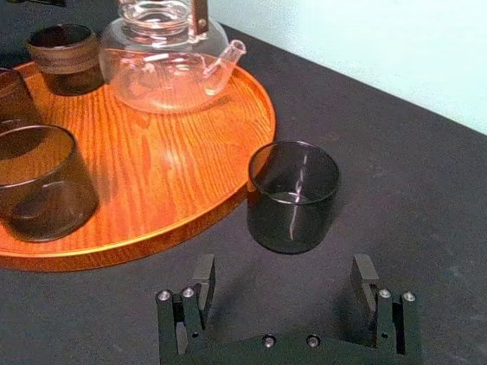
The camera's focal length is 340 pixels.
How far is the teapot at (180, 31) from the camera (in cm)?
36.3
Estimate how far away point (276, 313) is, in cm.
22.0
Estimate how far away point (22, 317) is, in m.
0.209
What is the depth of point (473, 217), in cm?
29.2
